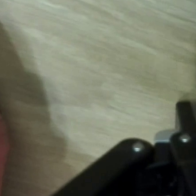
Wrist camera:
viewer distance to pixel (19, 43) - 0.166 m.
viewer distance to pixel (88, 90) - 0.170 m.
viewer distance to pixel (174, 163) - 0.112 m.
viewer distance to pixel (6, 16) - 0.162 m.
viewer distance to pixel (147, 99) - 0.167 m.
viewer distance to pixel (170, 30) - 0.152 m.
